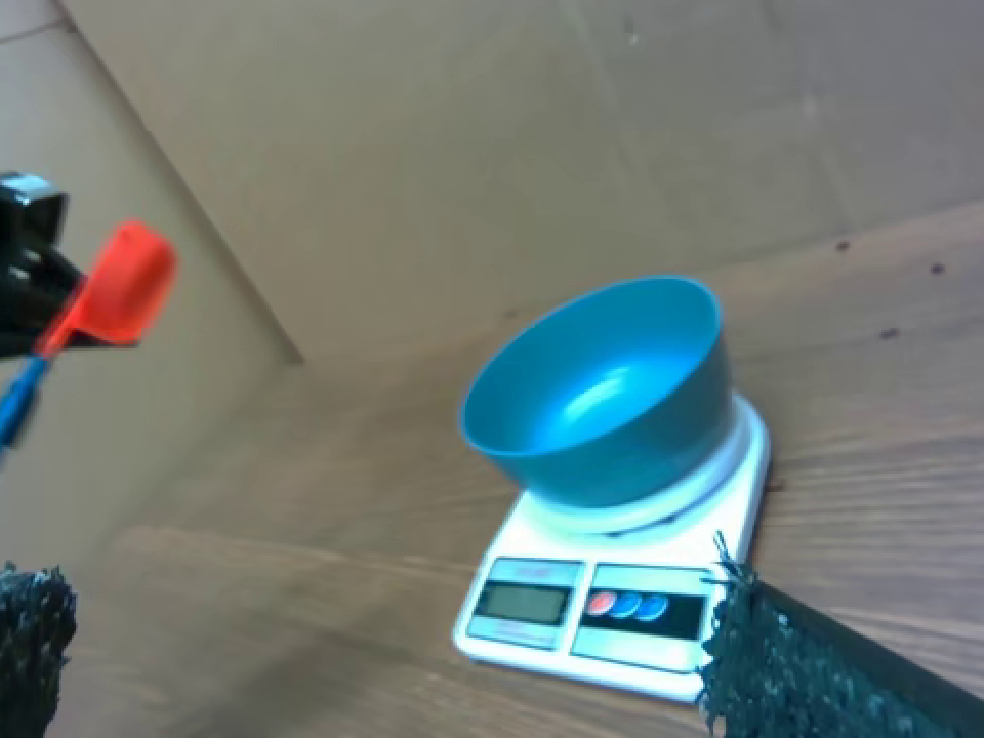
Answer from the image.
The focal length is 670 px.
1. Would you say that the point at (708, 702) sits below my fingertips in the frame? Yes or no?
Yes.
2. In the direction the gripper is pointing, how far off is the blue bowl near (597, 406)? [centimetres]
Roughly 34.2 cm.
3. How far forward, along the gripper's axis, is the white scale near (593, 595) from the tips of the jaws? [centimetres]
20.6 cm.
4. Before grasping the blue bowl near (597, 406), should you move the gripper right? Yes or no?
yes
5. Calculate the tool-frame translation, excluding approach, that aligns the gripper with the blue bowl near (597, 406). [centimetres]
The in-plane displacement from the gripper axis to the blue bowl near (597, 406) amounts to 13.7 cm to the right and 14.8 cm down.
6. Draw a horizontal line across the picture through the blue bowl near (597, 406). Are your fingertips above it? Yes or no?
No.
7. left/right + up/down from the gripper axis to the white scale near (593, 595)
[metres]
The in-plane displacement from the gripper axis to the white scale near (593, 595) amounts to 0.105 m to the right and 0.192 m down.
